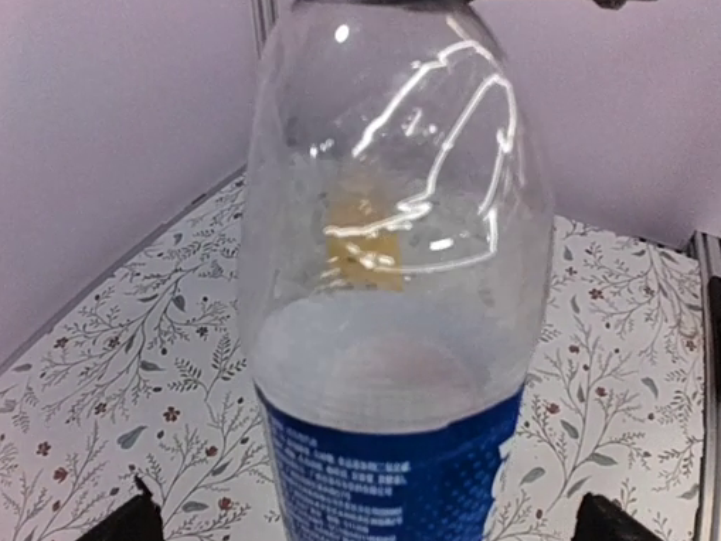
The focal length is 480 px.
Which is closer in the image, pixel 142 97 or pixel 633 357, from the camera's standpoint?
pixel 633 357

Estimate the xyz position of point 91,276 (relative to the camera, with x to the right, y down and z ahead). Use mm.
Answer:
(-366, 7, 590)

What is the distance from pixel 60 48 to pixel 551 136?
0.655 meters

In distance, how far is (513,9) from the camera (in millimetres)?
555

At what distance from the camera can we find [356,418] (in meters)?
0.077

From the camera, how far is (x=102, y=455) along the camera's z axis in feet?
1.254

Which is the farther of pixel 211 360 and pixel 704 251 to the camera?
pixel 704 251

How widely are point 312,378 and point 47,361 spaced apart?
1.750 ft

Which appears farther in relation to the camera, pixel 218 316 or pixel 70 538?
pixel 218 316

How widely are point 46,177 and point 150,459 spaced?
35.2 centimetres

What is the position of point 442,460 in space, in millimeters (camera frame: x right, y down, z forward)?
(15, 34, 81)

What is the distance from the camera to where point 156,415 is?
0.418m

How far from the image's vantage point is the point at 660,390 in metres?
0.411

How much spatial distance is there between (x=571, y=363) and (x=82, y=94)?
2.073ft

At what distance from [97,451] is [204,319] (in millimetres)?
188

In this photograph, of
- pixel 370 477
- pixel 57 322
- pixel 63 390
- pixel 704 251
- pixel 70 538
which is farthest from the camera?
pixel 704 251

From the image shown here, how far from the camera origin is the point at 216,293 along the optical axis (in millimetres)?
547

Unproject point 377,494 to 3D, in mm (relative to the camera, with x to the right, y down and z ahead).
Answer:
(3, 42, 83)

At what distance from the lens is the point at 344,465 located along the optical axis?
0.081 m

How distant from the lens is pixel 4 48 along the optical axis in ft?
1.258

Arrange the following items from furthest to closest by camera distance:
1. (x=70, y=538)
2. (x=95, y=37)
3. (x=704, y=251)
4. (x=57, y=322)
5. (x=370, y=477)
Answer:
(x=704, y=251), (x=57, y=322), (x=95, y=37), (x=70, y=538), (x=370, y=477)

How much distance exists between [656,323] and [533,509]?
0.280 meters

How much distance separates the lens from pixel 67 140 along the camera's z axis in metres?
0.497
